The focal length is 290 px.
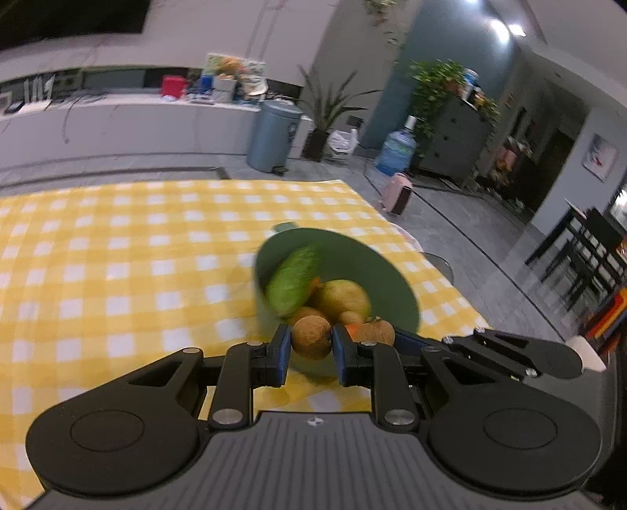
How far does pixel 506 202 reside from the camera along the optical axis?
4.19 metres

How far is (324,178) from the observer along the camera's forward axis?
1.89 metres

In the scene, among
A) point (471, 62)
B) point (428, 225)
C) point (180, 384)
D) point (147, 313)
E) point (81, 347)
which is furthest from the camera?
point (471, 62)

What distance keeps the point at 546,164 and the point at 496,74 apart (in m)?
2.66

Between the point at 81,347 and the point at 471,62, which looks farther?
the point at 471,62

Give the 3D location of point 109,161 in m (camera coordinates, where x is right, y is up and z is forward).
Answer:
(-1.107, 0.545, 1.226)

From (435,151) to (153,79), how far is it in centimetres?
256.8

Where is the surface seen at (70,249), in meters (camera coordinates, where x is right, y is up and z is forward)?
(-0.337, 0.018, 0.298)

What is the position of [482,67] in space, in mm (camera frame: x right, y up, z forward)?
(1983, 2297, 2433)

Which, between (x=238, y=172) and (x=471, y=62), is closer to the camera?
(x=238, y=172)

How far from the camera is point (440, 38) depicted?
195.5 centimetres

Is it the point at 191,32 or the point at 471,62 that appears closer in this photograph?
the point at 191,32

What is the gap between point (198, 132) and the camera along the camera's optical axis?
58.42 inches

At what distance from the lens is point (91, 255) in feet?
1.01

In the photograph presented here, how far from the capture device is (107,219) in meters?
0.37

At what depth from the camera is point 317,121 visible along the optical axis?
1.98 metres

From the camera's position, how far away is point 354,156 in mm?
2551

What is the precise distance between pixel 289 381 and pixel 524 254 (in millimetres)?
2994

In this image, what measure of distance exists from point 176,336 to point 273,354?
220 mm

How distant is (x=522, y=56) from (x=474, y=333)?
15.540ft

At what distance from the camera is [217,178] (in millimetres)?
1433

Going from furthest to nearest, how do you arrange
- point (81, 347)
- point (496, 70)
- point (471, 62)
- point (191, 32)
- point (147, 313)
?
1. point (496, 70)
2. point (471, 62)
3. point (191, 32)
4. point (147, 313)
5. point (81, 347)

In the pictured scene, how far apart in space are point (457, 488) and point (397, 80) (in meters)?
2.79
